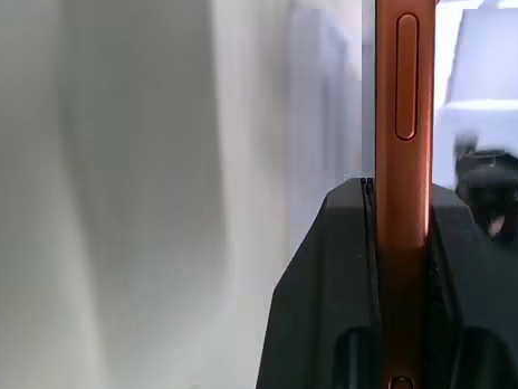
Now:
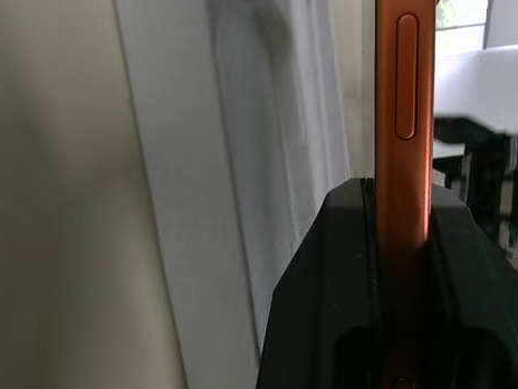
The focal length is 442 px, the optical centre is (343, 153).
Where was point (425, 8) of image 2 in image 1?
on the gripper
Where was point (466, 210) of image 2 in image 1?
on the gripper
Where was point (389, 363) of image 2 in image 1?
on the gripper
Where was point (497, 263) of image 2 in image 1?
on the gripper
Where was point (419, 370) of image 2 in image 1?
on the gripper
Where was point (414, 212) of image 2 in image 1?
on the gripper
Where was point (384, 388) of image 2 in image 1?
on the gripper
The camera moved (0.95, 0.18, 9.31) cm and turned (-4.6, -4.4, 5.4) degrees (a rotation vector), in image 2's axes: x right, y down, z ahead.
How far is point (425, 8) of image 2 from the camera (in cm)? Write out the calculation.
In image 1: it moves with the camera, so can't triangulate
Depth: about 6.7 cm
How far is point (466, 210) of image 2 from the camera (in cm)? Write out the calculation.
In image 1: it moves with the camera, so can't triangulate
Depth: about 7.9 cm
